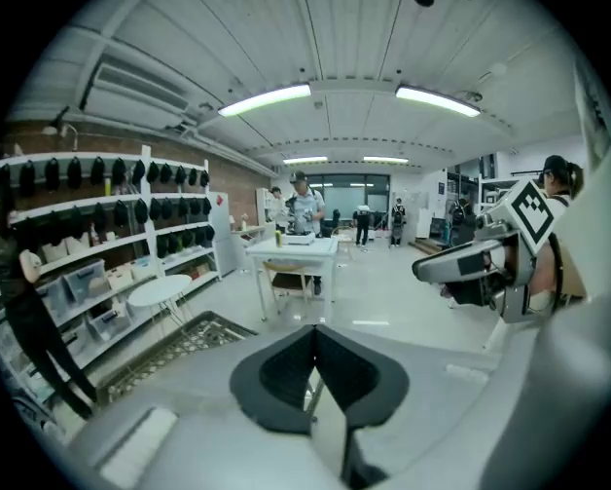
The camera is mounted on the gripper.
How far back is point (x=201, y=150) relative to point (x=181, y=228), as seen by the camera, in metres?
Something like 0.66 meters.
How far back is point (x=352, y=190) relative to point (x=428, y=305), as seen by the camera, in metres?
Something like 3.43 meters.
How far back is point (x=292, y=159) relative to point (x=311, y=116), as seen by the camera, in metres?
Something like 1.35 meters.
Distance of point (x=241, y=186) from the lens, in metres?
It's about 3.63 meters away.
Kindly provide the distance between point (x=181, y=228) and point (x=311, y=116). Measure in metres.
About 2.72 meters apart.
